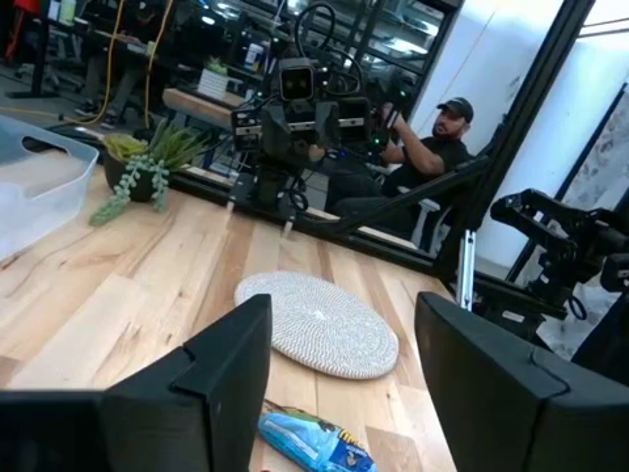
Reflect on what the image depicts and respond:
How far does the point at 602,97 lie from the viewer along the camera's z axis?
334.4 cm

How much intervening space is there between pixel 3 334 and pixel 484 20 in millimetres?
4235

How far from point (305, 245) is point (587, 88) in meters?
3.685

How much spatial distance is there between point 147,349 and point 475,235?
2.074 feet

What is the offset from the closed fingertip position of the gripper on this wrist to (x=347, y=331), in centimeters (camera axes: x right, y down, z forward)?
(3.0, 9.1, 38.6)

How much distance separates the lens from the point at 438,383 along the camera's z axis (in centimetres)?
9.1

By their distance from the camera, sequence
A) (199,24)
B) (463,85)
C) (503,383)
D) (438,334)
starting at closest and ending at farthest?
1. (503,383)
2. (438,334)
3. (199,24)
4. (463,85)

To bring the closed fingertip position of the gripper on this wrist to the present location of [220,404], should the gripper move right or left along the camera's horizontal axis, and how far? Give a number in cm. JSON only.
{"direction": "left", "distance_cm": 2.3}

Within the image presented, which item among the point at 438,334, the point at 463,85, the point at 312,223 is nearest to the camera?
the point at 438,334

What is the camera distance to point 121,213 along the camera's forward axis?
1.855 ft

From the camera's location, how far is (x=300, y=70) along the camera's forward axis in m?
0.560

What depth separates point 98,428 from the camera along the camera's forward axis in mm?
34

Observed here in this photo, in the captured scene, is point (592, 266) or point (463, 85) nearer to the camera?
point (592, 266)

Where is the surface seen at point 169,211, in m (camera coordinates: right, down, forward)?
(-0.216, -0.036, 0.630)

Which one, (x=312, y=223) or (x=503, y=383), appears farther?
(x=312, y=223)

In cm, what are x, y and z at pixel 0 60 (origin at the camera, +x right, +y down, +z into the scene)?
(-306.7, -170.9, 407.1)

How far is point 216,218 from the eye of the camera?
2.222ft

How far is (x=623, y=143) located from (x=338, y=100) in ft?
10.174

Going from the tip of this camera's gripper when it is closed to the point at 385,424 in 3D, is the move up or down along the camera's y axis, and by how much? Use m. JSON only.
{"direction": "down", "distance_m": 0.148}

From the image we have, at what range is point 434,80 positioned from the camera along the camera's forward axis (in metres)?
3.821

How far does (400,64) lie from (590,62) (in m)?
1.502

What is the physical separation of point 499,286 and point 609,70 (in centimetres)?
344.0

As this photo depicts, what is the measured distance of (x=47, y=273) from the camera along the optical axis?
0.389 meters

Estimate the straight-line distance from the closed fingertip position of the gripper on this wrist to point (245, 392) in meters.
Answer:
0.038

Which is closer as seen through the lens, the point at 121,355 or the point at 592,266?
the point at 121,355

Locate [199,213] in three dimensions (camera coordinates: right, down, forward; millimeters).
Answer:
(-182, -36, 669)

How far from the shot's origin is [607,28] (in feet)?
10.971
